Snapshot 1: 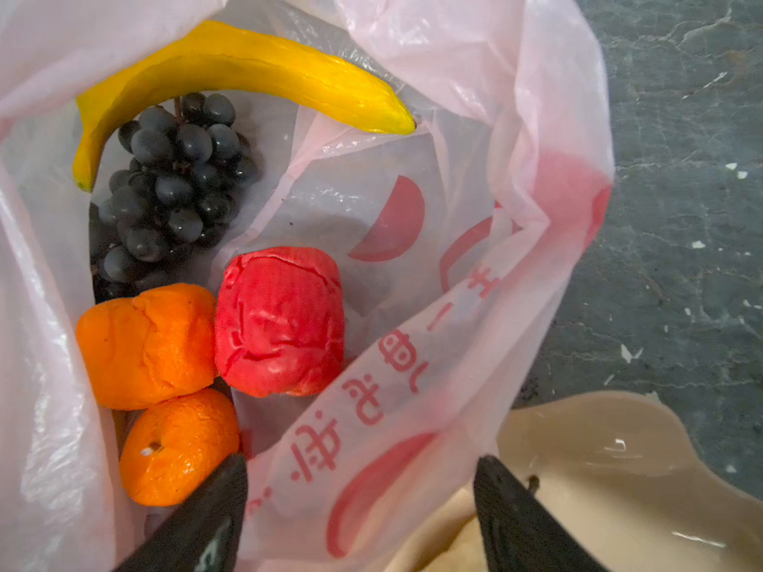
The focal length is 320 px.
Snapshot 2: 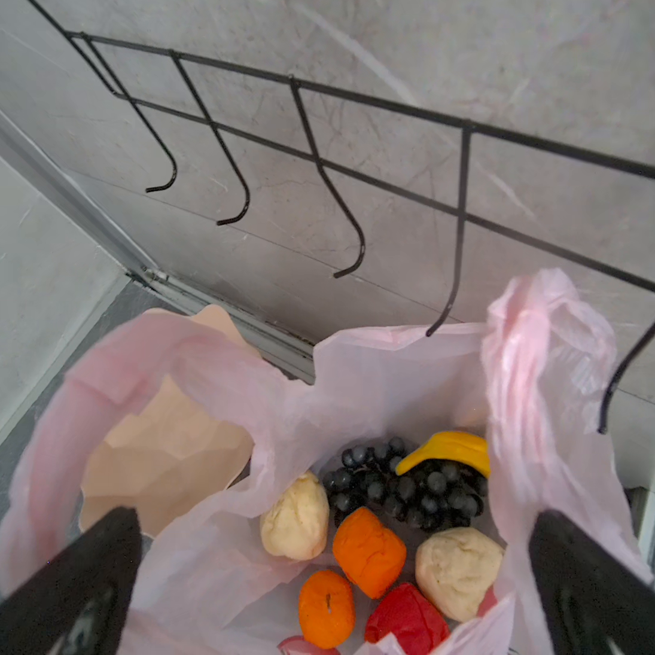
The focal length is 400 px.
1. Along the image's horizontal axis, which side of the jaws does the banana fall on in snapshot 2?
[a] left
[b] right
b
